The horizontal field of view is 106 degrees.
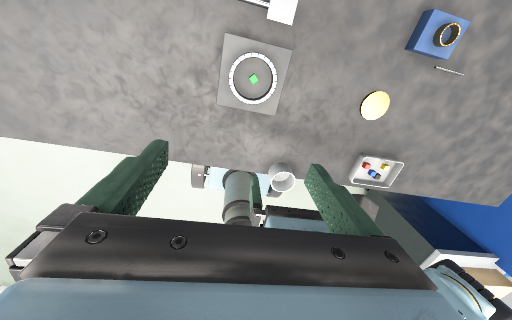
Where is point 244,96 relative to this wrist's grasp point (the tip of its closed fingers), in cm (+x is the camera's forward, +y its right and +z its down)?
(27.1, -1.5, -14.3)

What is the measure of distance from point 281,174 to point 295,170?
42mm

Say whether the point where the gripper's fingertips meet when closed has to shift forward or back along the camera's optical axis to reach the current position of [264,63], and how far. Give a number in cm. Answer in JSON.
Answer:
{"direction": "forward", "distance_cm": 24.4}

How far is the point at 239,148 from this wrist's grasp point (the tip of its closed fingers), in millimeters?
359

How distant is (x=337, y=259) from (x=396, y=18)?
0.531 metres

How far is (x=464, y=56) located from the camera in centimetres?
44.0

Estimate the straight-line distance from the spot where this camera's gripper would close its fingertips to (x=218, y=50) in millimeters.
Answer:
340

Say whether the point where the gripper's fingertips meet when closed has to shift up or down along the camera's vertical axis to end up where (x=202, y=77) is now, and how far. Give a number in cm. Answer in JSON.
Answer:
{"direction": "up", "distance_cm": 18.2}

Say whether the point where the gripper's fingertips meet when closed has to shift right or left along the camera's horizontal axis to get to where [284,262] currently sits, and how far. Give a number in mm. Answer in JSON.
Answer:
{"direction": "right", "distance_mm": 19}

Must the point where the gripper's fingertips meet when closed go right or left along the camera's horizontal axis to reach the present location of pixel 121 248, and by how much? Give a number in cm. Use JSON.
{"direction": "left", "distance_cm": 2.4}

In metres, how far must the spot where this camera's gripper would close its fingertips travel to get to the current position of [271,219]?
0.111

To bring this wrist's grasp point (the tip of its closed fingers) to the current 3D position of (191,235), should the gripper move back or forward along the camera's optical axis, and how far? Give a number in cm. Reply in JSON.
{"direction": "back", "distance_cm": 9.5}

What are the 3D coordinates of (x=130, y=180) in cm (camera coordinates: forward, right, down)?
(9.2, -6.0, 1.0)

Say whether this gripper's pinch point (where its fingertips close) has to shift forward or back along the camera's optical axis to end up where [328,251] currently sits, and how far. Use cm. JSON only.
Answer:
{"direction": "back", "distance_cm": 8.9}

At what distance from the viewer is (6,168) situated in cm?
130.2

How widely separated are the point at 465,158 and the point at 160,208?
1779 mm

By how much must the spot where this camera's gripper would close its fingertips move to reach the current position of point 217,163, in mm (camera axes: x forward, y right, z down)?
(372, -94, 7)

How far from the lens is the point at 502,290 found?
40.67 inches

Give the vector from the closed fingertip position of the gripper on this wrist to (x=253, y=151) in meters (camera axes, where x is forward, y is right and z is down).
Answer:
(0.363, 0.004, -0.026)

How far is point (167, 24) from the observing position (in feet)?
1.208
